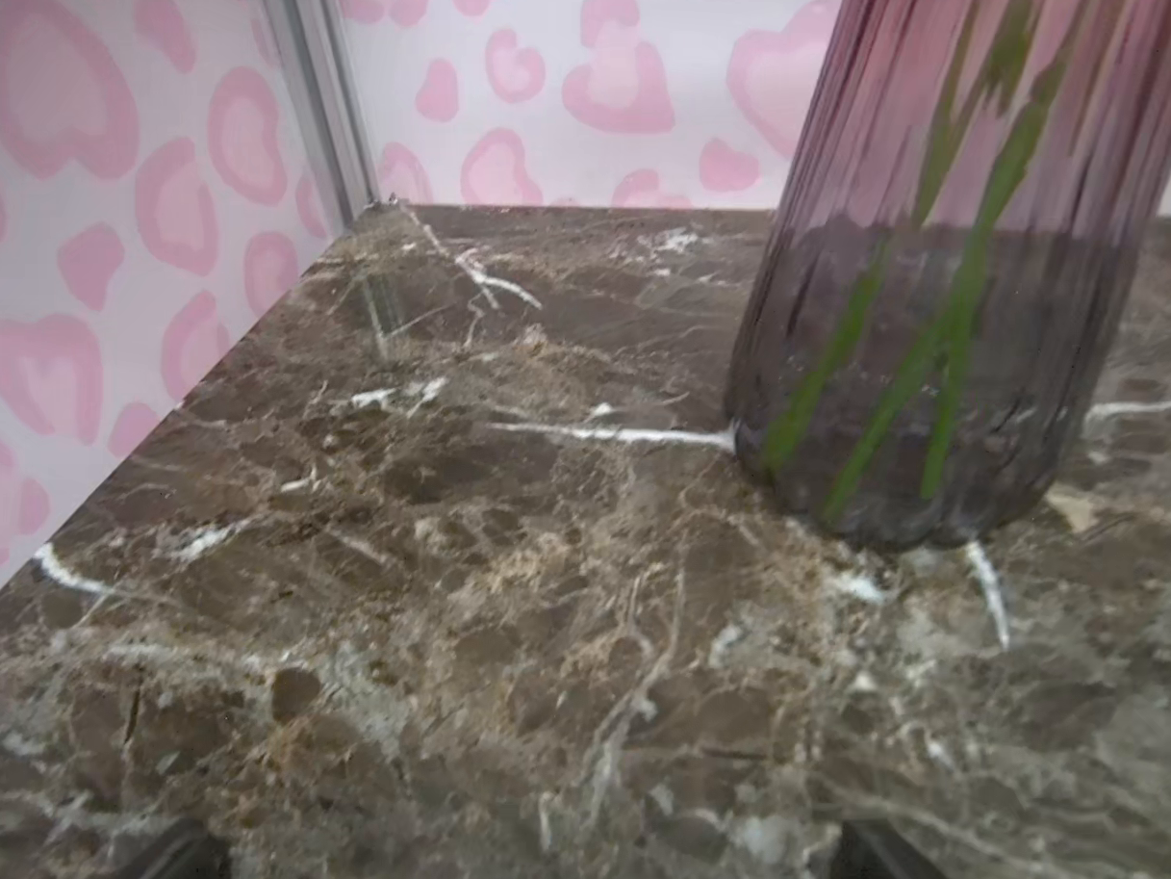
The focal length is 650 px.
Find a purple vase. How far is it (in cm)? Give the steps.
Position in the image: (946, 289)
Opposite edges: (801, 135), (1138, 254)
Span in pixels = sqrt((1138 - 801)**2 + (254 - 135)**2) = 357 px
Real span ~ 8.5 cm
Distance = focal length * real span / span in pixels = 650 * 8.5 / 357 = 15.5 cm
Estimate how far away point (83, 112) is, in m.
0.297
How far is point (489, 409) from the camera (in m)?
0.278
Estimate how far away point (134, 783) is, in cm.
18.0
